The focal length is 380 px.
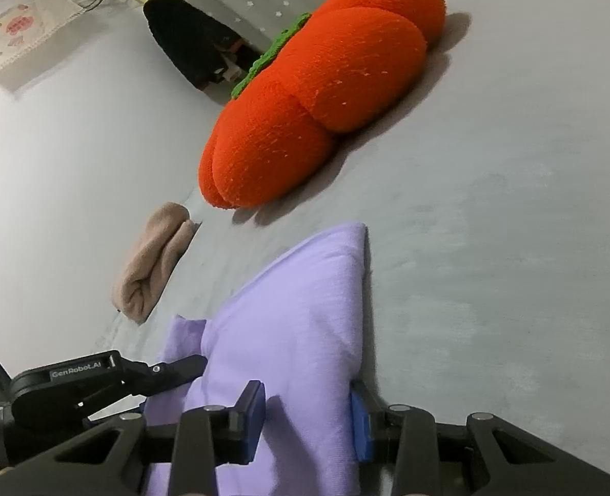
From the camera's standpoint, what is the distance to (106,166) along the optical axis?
5.876 feet

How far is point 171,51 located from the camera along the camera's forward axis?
6.946ft

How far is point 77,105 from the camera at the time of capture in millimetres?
1780

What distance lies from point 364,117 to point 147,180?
1.870m

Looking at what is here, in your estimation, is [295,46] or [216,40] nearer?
[295,46]

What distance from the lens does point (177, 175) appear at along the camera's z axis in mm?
2059

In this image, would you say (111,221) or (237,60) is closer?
(111,221)

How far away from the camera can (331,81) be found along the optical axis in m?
0.281

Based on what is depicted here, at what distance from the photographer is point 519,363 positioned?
0.102m

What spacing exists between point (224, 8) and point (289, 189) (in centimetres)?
234.0

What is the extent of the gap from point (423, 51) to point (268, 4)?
7.235 ft

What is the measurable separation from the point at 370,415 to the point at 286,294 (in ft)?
0.348

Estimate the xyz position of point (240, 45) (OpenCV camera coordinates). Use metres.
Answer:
(-0.406, -1.326, 2.216)

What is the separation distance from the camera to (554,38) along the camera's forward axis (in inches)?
7.25

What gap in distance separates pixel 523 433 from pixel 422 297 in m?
0.088

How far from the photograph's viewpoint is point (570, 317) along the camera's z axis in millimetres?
96

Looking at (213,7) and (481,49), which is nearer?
(481,49)

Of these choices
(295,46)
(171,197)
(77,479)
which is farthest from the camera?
(171,197)

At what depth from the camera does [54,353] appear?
4.435 ft

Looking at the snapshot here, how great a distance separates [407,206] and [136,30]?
108.31 inches

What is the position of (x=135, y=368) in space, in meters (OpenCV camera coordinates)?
(-0.112, 0.076, 0.223)

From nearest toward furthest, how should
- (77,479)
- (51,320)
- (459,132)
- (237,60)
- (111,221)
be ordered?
(77,479), (459,132), (51,320), (111,221), (237,60)

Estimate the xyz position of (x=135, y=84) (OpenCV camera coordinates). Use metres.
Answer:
(-1.020, -1.033, 2.036)
